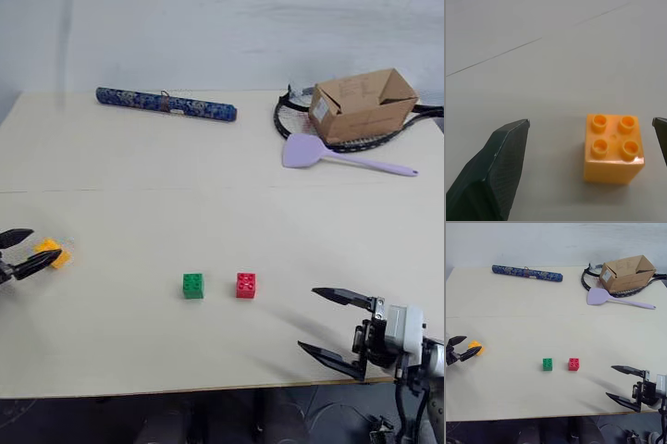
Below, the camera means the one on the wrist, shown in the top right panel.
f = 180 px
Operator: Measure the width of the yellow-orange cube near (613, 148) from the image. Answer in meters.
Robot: roughly 0.031 m
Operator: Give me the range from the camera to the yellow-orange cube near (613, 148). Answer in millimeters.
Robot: The yellow-orange cube near (613, 148) sits about 98 mm away.
